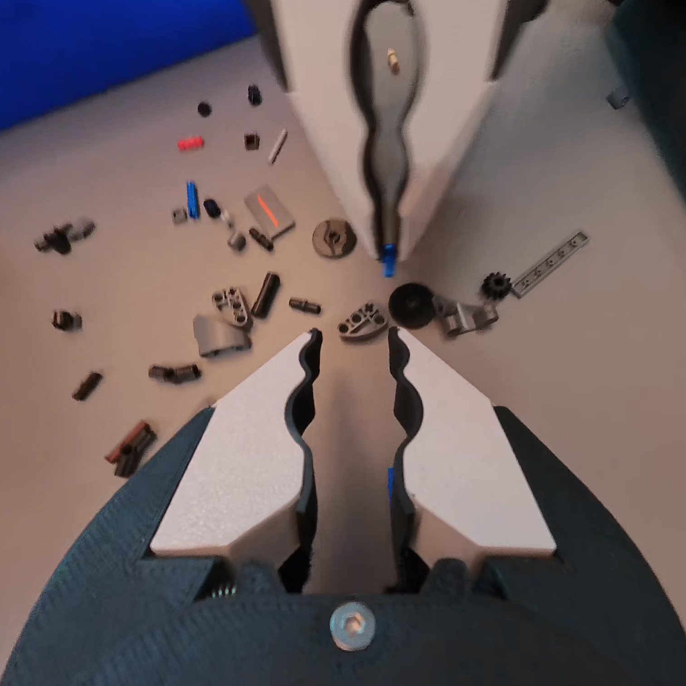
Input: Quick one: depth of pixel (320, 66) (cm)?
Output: 11.5 cm
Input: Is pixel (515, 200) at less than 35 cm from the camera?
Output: yes
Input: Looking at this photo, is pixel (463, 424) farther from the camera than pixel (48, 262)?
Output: no
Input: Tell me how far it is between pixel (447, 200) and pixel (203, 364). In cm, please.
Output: 15.8 cm
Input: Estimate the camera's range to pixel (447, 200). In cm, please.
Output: 20.6 cm
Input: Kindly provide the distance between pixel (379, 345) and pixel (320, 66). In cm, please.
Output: 11.0 cm
